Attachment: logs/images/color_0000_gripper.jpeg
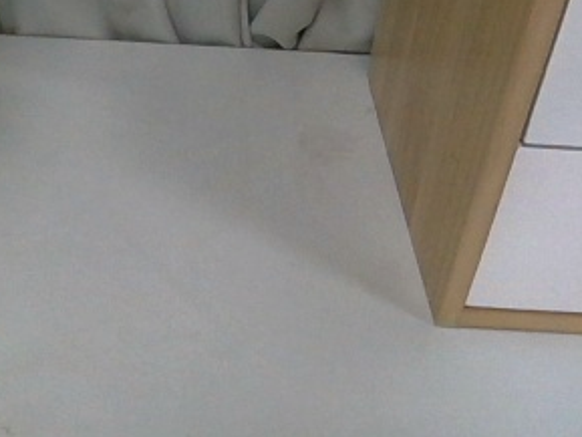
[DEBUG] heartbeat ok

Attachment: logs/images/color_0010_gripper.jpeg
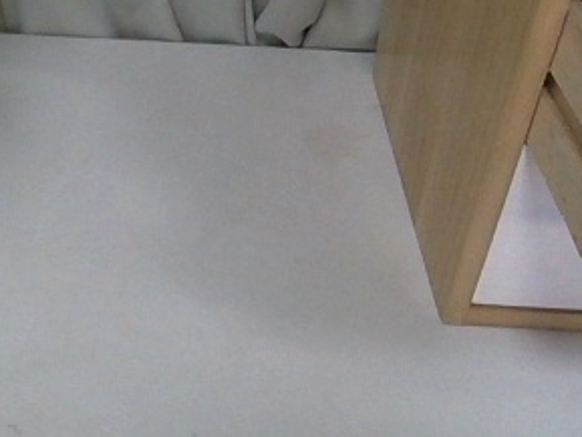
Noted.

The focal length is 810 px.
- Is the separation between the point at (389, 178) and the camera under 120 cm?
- yes
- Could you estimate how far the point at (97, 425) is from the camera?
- 35.4 cm or so.
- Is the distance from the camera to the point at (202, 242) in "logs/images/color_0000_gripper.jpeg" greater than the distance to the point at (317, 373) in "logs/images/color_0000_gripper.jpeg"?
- yes
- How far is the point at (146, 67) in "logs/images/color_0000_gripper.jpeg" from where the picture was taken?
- 59.4 cm or so.
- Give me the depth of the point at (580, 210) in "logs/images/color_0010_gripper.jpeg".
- The camera is 30.4 cm from the point at (580, 210) in "logs/images/color_0010_gripper.jpeg".
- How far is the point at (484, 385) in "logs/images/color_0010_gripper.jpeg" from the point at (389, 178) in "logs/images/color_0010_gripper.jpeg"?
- Just about 16.3 cm.
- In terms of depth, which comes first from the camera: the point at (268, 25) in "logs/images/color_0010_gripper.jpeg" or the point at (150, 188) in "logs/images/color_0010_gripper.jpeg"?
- The point at (150, 188) in "logs/images/color_0010_gripper.jpeg" is the nearer one.
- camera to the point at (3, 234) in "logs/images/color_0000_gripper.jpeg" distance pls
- 43.4 cm.
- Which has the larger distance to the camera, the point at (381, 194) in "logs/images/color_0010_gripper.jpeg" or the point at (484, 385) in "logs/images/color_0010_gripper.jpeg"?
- I'd go with the point at (381, 194) in "logs/images/color_0010_gripper.jpeg".
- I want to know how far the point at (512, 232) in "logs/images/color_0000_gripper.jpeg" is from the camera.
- About 38.3 cm.
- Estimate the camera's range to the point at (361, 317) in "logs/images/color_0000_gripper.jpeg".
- 42.4 cm or so.
